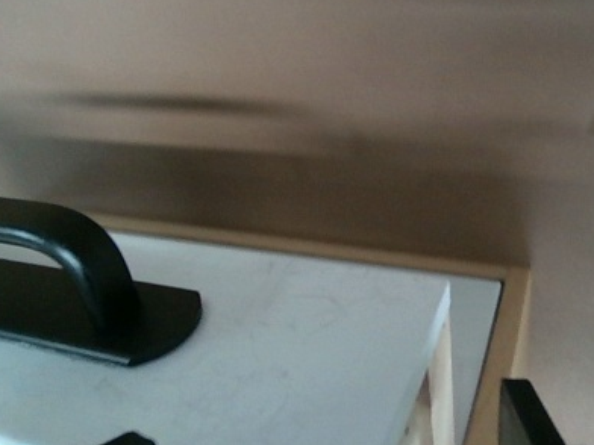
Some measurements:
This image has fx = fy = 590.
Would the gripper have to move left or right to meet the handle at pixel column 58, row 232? left
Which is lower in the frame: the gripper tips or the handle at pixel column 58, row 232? the gripper tips
